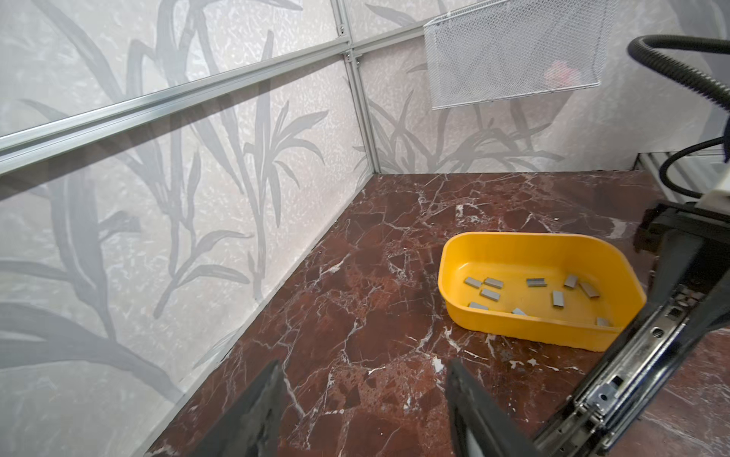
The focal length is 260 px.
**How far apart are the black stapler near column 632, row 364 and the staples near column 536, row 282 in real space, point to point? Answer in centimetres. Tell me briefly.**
Best guess: 24.5cm.

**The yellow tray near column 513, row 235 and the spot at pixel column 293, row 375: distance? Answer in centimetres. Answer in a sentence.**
That's roughly 42.8cm.

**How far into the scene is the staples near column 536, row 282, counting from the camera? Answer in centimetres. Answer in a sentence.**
The camera is 42.4cm from the staples near column 536, row 282.

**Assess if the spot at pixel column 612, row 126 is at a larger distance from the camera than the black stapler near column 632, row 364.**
Yes.

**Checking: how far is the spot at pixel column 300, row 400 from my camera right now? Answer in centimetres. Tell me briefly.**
38.3cm or so.

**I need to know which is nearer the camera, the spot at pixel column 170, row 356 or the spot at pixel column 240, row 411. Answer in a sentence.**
The spot at pixel column 240, row 411 is closest.

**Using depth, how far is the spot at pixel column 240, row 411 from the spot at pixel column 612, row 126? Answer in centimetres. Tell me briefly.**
Looks like 89.6cm.

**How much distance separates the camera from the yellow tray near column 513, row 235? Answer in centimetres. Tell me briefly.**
Looks like 43.9cm.

